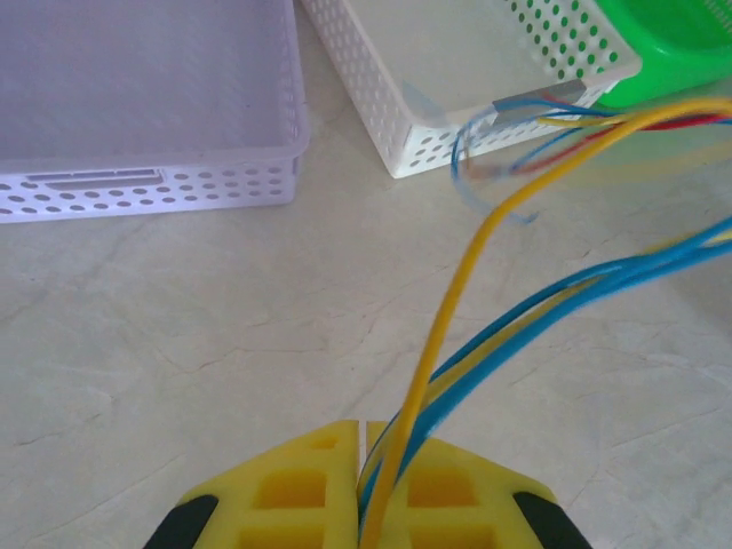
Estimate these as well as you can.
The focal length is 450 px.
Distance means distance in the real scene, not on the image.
### How much distance lies between the spot at (x=544, y=360) and the spot at (x=316, y=419), point to point?
6.8 inches

### Check whether the distance from the camera to the spot at (x=380, y=297) exceeds 6.7 inches.
yes

### In three-dimensional space, how far apart are the spot at (x=380, y=297) and the spot at (x=612, y=405)?
7.4 inches

### does the spot at (x=316, y=419) exceed 8.3 inches in distance from the camera
yes

